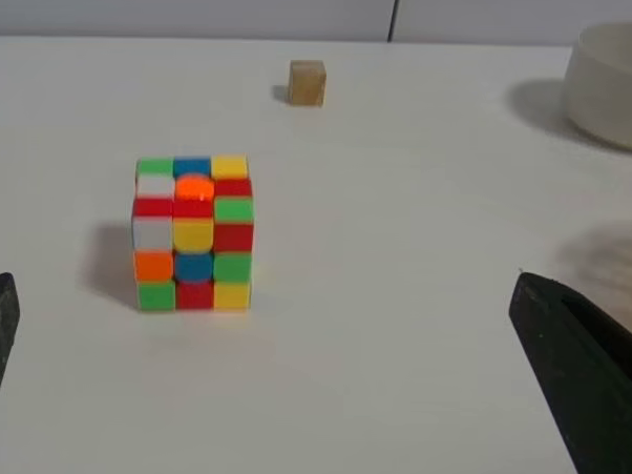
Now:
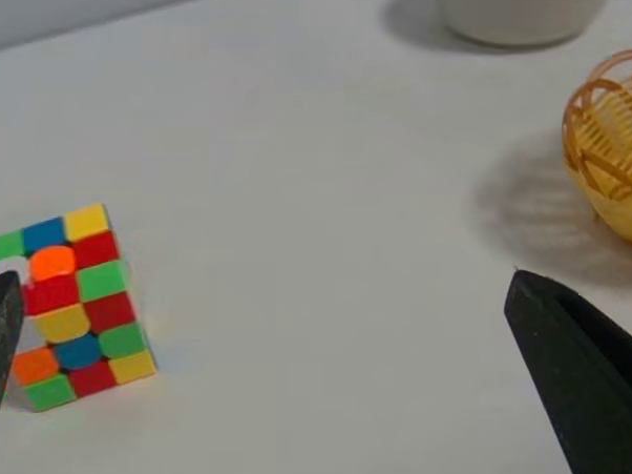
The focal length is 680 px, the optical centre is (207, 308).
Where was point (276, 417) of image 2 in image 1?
[344, 370]
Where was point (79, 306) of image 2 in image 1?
[211, 224]
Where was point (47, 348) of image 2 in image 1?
[171, 254]
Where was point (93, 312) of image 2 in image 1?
[219, 234]
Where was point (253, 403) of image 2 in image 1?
[326, 354]
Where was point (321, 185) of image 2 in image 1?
[423, 210]
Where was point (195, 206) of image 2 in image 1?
[309, 198]
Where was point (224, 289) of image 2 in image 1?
[320, 265]
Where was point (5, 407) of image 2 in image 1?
[113, 302]
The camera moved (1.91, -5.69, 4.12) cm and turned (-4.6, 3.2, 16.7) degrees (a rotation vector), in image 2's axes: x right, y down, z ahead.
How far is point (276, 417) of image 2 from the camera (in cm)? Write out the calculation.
In image 1: (344, 370)
Lens distortion: small
Corrected for the turn = (344, 370) rotated by (4.6, -3.2, -16.7) degrees = (309, 280)
Parallax in y = 280 − 417 = -137 px
Pixels from centre = 280 − 308 = -28 px
Depth = (focal length × move down − pixels from centre × move ahead) / parallax = (680 × (-5.69) − (-28) × 4.12) / (-137) = (-3869.2 − (-115.36)) / (-137) = -3753.84 / (-137) = 27.4 cm
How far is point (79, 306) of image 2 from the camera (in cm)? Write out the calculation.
In image 1: (211, 224)
Lens distortion: small
Corrected for the turn = (211, 224) rotated by (4.6, -3.2, -16.7) degrees = (141, 176)
Parallax in y = 176 − 306 = -130 px
Pixels from centre = 176 − 308 = -132 px
Depth = (focal length × move down − pixels from centre × move ahead) / parallax = (680 × (-5.69) − (-132) × 4.12) / (-130) = (-3869.2 − (-543.84)) / (-130) = -3325.36 / (-130) = 25.6 cm
